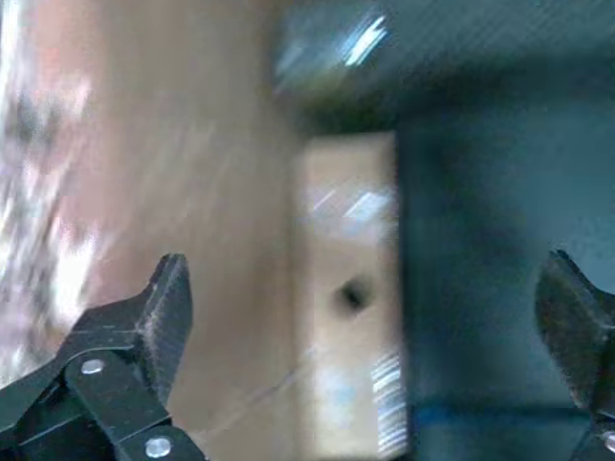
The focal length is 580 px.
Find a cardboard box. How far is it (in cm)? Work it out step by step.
Position in the image: (353, 319)
Edges: (303, 302), (399, 299)
Size in the image = √((399 − 303)² + (302 − 299)²) = 96 px
Real size ≈ 5.3 cm
Depth = focal length × real size / size in the image = 580 × 5.3 / 96 = 32.0 cm
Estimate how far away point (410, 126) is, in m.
0.317
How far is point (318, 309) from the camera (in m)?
0.323
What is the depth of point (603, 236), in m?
0.300
